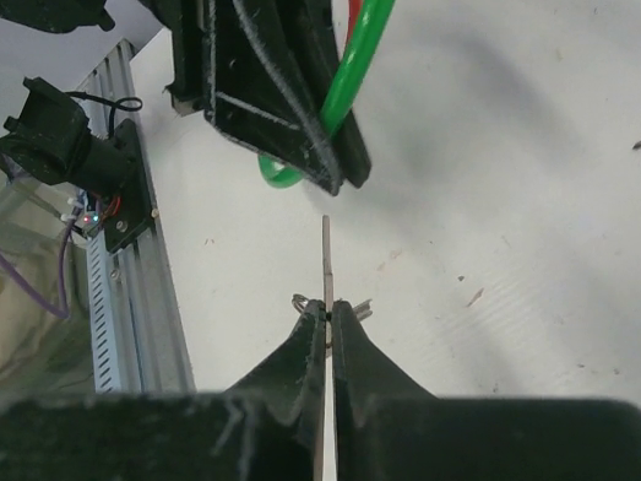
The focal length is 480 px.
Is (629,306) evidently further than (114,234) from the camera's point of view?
No

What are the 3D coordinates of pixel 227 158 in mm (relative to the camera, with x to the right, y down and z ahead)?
(-95, -83, 494)

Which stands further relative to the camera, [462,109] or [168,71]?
[168,71]

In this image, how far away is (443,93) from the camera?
37.1 cm

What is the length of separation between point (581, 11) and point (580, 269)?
191mm

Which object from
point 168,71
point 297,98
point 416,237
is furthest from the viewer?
point 168,71

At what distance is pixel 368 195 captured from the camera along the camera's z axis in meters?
0.374

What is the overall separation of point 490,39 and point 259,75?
0.220 meters

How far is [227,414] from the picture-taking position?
3.3 centimetres

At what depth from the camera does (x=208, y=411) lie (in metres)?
0.034

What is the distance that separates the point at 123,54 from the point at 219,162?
0.391 meters

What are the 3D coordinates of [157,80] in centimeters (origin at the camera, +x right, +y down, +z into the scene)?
(-21.9, -21.5, 65.2)

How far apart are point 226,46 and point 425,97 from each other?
20.2 cm

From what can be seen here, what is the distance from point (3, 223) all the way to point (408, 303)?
90.5 cm

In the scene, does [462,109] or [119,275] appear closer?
[462,109]

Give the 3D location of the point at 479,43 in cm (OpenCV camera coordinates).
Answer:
(12.4, -15.3, 37.0)

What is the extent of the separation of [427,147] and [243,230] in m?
0.181

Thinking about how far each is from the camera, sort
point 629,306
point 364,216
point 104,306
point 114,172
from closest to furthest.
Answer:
point 629,306 < point 364,216 < point 104,306 < point 114,172

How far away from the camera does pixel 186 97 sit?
248 millimetres

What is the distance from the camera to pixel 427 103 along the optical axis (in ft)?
1.236

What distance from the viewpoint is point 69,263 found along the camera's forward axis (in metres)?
0.613

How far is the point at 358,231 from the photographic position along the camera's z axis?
1.200 ft

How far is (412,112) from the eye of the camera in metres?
0.381
